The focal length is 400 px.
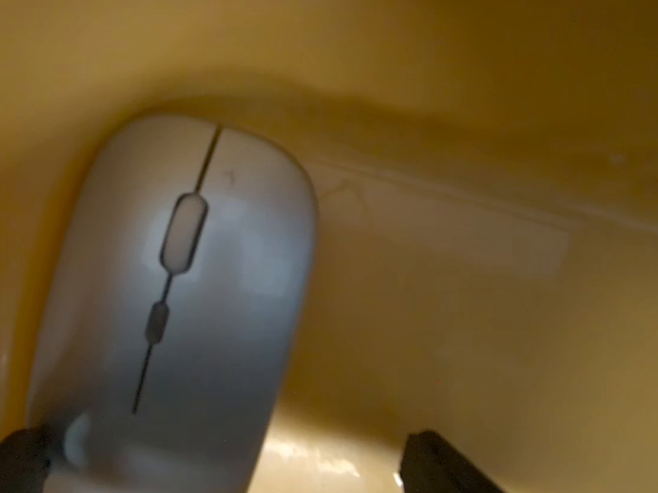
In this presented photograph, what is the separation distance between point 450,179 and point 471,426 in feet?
0.20

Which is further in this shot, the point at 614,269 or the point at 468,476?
the point at 614,269

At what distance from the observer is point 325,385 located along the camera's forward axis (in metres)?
0.11

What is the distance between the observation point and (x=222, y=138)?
0.08 m

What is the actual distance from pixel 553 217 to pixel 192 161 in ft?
0.28

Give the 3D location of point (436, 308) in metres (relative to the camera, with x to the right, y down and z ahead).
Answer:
(0.025, 0.014, 0.113)

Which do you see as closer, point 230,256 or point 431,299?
point 230,256

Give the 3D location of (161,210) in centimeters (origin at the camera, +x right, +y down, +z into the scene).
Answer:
(-3.4, -0.7, 7.7)

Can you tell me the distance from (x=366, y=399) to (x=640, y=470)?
0.07 meters

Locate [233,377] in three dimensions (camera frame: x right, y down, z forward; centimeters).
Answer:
(-2.0, 2.5, 8.2)

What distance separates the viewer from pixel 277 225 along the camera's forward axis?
85mm

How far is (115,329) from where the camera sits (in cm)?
7.6

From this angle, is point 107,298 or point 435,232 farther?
point 435,232

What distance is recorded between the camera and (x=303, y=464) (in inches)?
4.56

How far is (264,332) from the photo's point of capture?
3.28 inches

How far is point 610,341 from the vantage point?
0.394ft

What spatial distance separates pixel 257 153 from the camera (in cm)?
8.4

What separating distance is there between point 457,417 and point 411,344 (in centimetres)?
2.3

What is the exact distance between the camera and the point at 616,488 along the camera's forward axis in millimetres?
127
